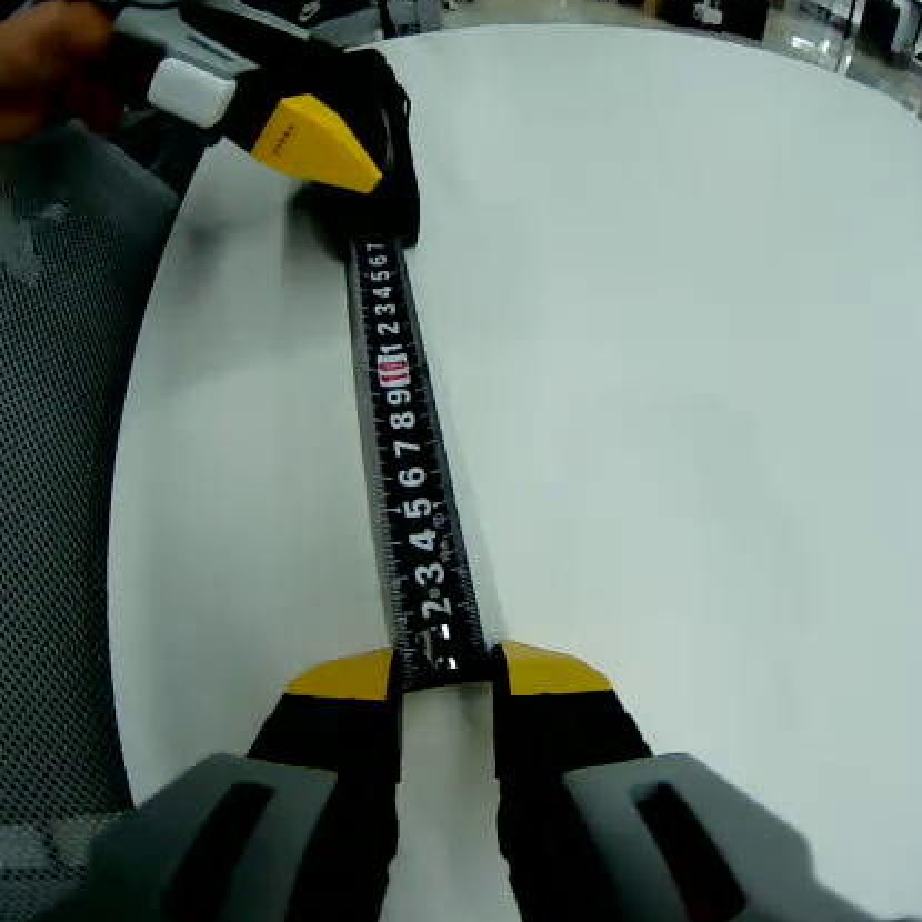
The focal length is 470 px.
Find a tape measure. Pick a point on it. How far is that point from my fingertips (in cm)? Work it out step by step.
Where the fingertips would meet: pixel (466, 640), depth: about 12.5 cm
Tape measure: pixel (441, 645), depth: about 11.1 cm
Forward = object depth - fingertip depth = 11.1 - 12.5 = -1.4 cm
Right of the fingertips: about -0.7 cm
Down from the fingertips: about -0.6 cm
Distance = sqrt(forward^2 + right^2 + down^2) = sqrt((-1.4)^2 + (-0.7)^2 + (-0.6)^2) = 1.7 cm
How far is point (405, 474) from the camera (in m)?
0.13
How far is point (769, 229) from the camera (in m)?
0.20
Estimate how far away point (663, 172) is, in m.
0.23
